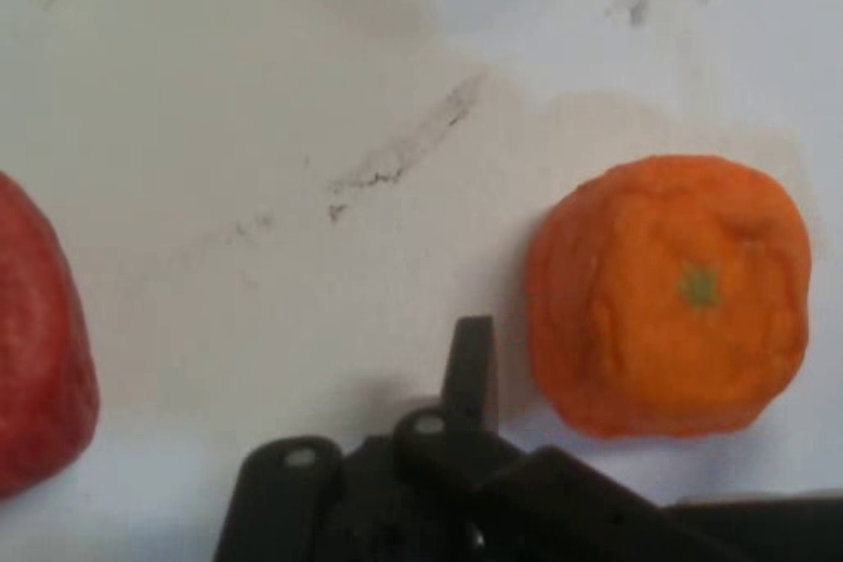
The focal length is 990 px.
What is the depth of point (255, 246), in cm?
22.6
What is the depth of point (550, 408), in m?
0.23
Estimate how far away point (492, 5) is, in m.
0.26
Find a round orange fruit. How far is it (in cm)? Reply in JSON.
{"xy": [668, 267], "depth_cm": 19.6}
